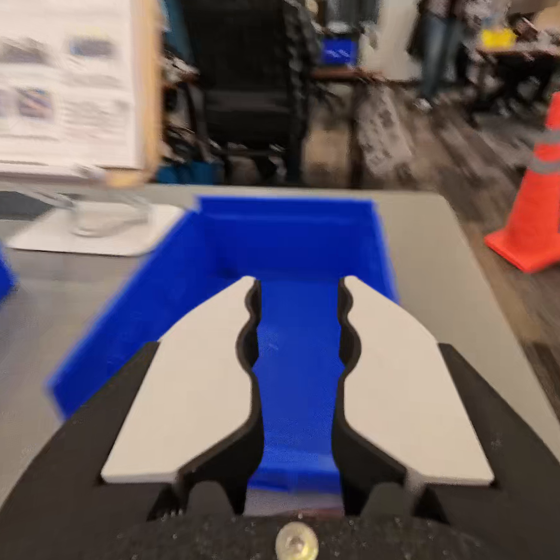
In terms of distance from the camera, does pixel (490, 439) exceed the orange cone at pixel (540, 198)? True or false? false
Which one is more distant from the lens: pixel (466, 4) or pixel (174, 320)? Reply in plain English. Pixel (466, 4) lies farther out.
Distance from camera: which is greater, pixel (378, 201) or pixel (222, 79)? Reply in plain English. I'd go with pixel (222, 79).
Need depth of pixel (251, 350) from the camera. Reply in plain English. 103 millimeters, roughly.
